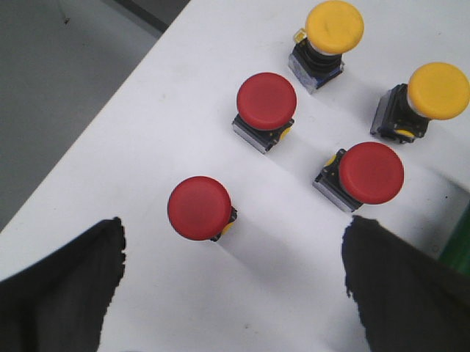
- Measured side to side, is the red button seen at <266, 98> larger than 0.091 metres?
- no
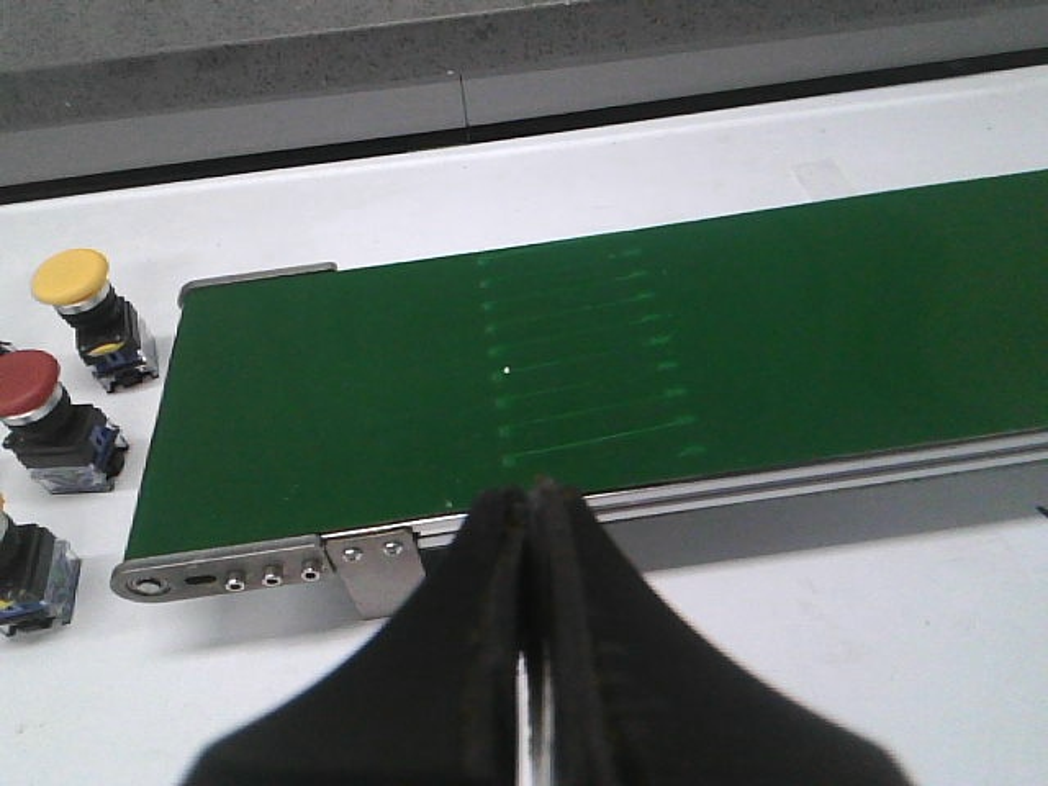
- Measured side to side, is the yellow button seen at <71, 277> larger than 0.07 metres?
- no
